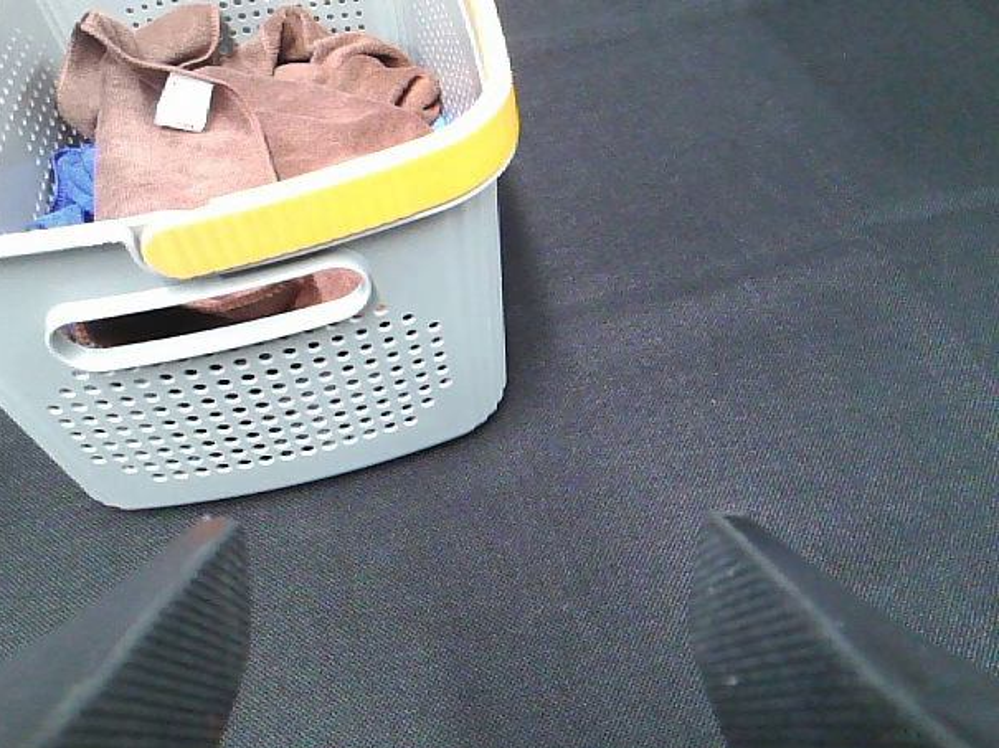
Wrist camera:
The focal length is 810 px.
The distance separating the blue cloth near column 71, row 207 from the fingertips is 44.0 cm.
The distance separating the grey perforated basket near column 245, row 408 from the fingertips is 26.0 cm.
